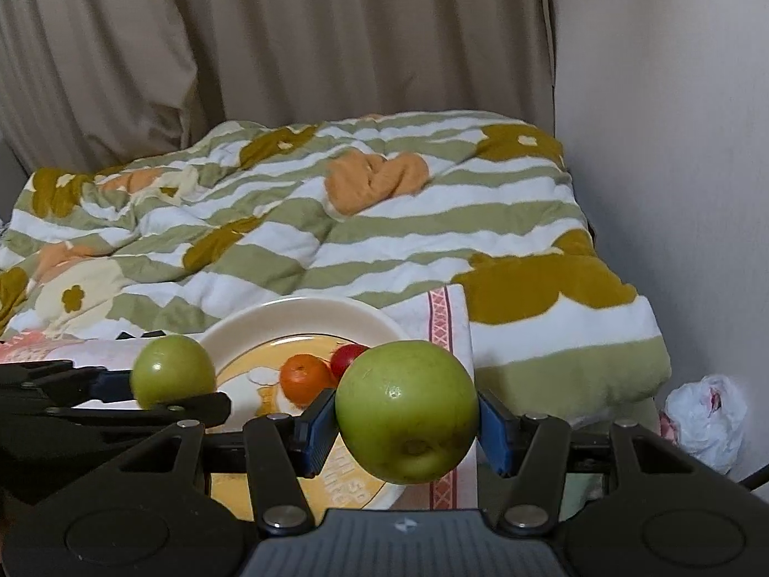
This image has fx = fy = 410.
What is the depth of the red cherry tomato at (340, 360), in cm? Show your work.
Physical size ~ 2.6 cm
Edge pixels: (331, 371), (356, 343)
Size in pixels = sqrt((356 - 331)**2 + (371 - 343)**2) = 38 px
Distance from the camera = focal length * physical size / size in pixels = 410 * 2.6 / 38 = 28.1 cm
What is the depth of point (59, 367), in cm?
17.7
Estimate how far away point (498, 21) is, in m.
1.04
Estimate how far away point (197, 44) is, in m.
1.02
